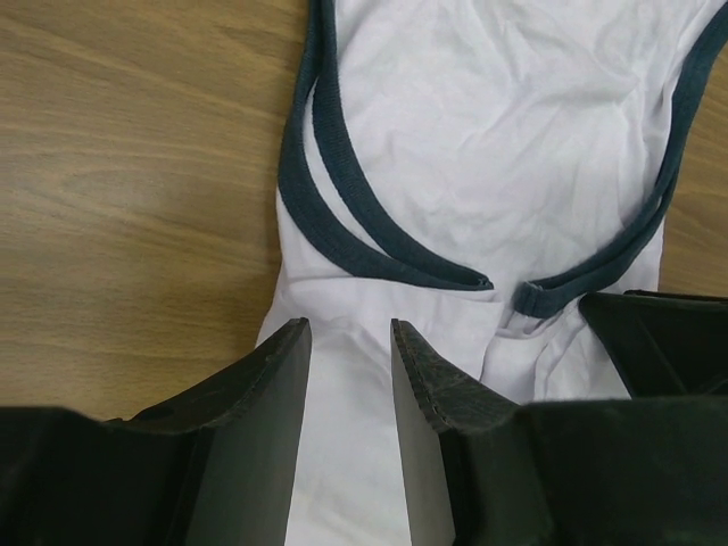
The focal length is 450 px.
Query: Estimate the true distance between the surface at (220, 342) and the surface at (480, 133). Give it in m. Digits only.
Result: 0.169
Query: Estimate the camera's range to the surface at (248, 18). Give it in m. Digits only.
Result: 0.189
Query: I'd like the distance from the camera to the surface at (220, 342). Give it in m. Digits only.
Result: 0.199
